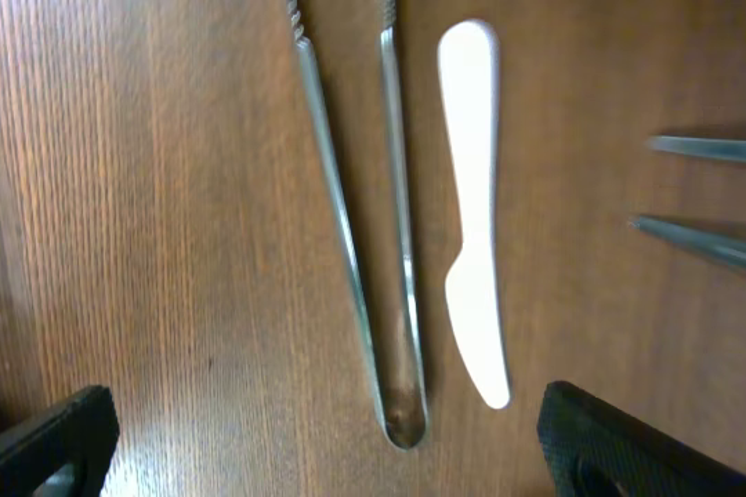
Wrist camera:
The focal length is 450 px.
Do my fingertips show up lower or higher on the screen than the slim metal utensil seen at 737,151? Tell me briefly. In the photo, the fingertips appear lower than the slim metal utensil seen at 737,151.
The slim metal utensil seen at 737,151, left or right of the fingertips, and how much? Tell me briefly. Around 185 mm to the right.
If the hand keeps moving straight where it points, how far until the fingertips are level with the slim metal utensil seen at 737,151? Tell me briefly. 131 mm ahead.
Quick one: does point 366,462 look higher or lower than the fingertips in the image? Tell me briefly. Point 366,462 is lower in the image.
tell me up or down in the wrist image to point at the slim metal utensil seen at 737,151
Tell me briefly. Up in the wrist-cam view.
